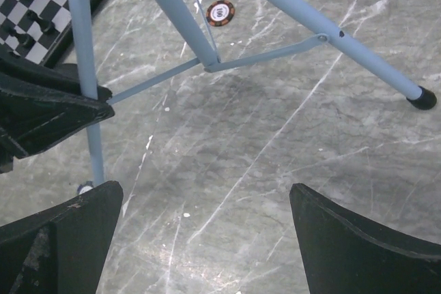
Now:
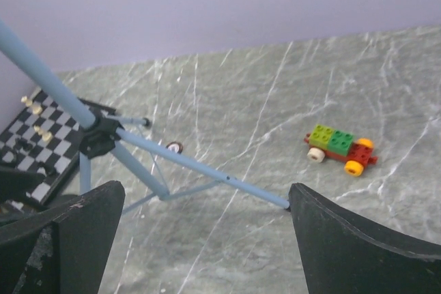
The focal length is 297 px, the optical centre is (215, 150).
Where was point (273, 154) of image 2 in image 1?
[385, 39]
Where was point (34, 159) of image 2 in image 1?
[27, 9]
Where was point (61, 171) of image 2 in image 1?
[61, 29]
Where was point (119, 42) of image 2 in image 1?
out of view
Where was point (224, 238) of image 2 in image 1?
[282, 161]
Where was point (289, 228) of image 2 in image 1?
[389, 165]
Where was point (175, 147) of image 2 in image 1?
[223, 8]
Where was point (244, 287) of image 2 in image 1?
hidden
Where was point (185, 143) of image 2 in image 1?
[239, 4]
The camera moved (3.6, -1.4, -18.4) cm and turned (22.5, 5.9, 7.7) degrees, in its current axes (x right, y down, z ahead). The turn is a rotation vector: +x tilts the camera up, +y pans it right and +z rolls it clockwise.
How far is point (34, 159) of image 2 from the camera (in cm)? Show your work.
Match in image 1: (27, 9)
Lens distortion: small
Corrected for the turn = (27, 9) rotated by (-22.5, -5.9, -7.7) degrees = (-10, 157)
Shift in x = -10 − 34 = -44 px
Pixels from centre = -10 − 215 = -225 px
Depth = (focal length × move right − pixels from centre × move ahead) ÷ shift = (297 × 3.6 − (-225) × (-18.4)) ÷ (-44) = (1069.2 − 4140) ÷ (-44) = -3070.8 ÷ (-44) = 69.8 cm
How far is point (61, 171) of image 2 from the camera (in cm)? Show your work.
Match in image 1: (61, 29)
Lens distortion: small
Corrected for the turn = (61, 29) rotated by (-22.5, -5.9, -7.7) degrees = (24, 171)
Shift in x = 24 − 61 = -37 px
Pixels from centre = 24 − 215 = -191 px
Depth = (focal length × move right − pixels from centre × move ahead) ÷ shift = (297 × 3.6 − (-191) × (-18.4)) ÷ (-37) = (1069.2 − 3514.4) ÷ (-37) = -2445.2 ÷ (-37) = 66.1 cm
